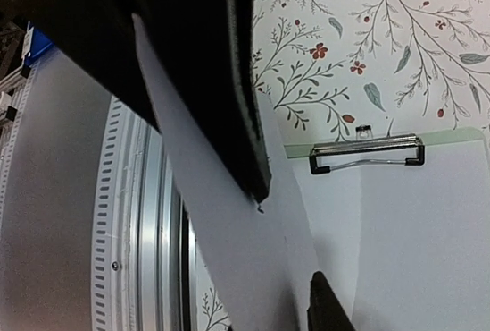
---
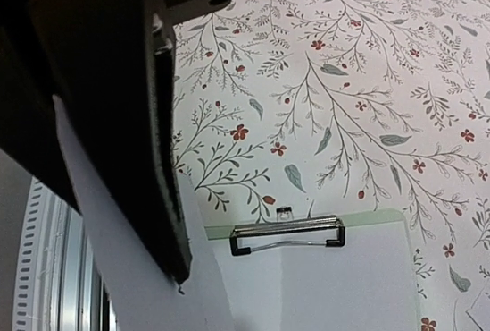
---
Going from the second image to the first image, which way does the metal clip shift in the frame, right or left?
Right
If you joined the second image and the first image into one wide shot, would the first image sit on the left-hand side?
Yes
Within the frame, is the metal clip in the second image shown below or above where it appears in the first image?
Below
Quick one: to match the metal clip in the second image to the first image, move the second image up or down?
Up
